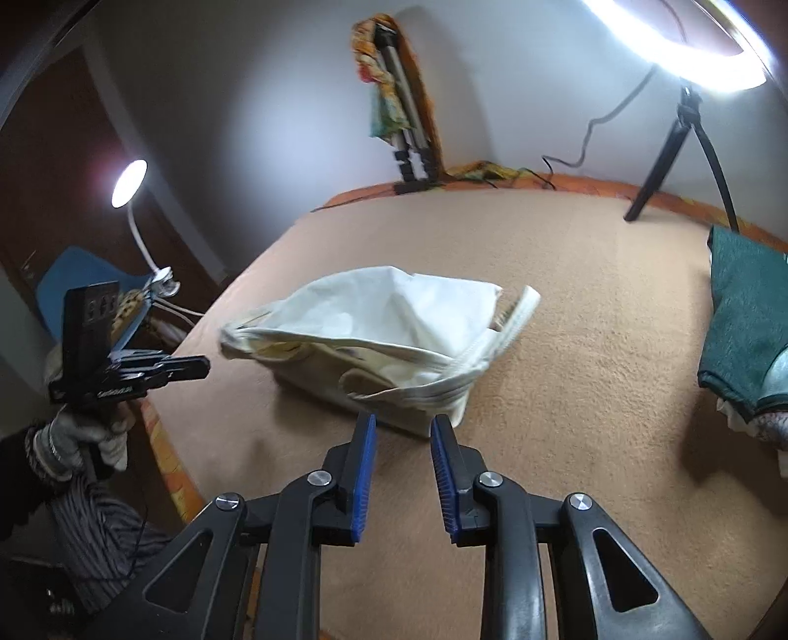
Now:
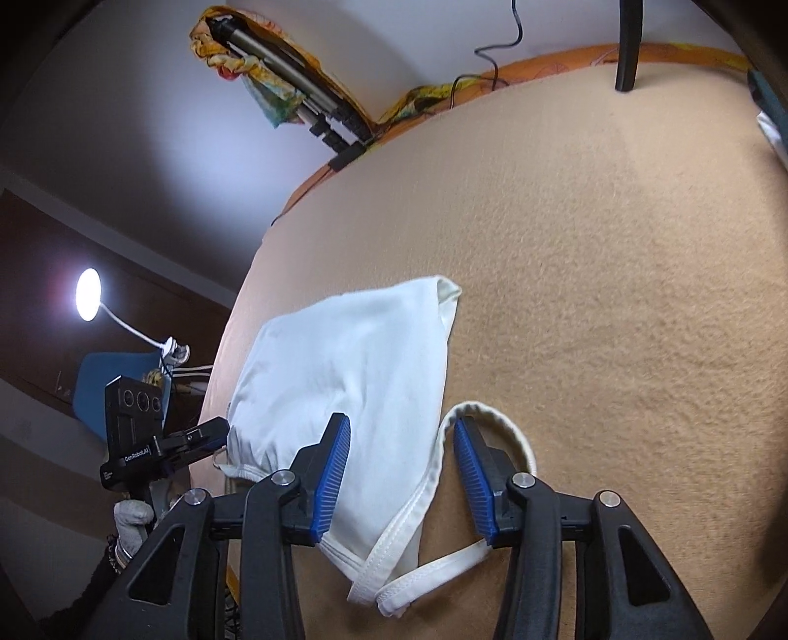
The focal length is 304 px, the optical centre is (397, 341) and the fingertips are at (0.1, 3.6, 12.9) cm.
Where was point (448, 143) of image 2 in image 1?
[504, 211]
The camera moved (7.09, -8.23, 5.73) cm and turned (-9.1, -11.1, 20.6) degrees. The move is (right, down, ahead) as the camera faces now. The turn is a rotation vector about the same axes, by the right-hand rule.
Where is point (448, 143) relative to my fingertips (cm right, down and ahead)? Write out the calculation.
Match in image 1: (504, 211)
Lens distortion: significant, but it mostly cancels in the depth
Without the rotation = (504, 211) rotated by (9.1, 11.1, -20.6) degrees = (515, 88)
Disparity in x = 515 - 448 = 67 px
Pixels from centre = 515 - 397 = 118 px
Depth = (focal length × move right - pixels from centre × move ahead) / disparity = (304 × 7.09 - 118 × 5.73) / 67 = (2155.36 - 676.14) / 67 = 1479.22 / 67 = 22.1 cm
Right of the camera ≈ 4.5 cm
Down from the camera ≈ -17.3 cm
Offset = (right, down, depth) - fingertips = (4.5, -17.3, 22.1) - (0.1, 3.6, 12.9) = (4.4, -20.9, 9.2) cm
Would closing now pinch that exact spot? no
